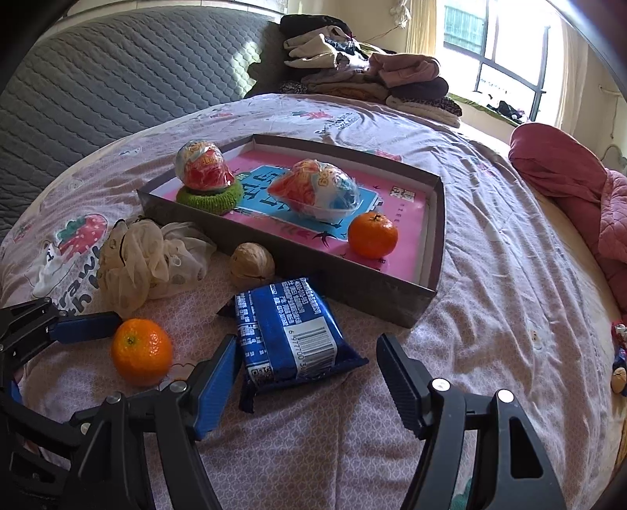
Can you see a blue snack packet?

Yes.

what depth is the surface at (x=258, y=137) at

~34.5 cm.

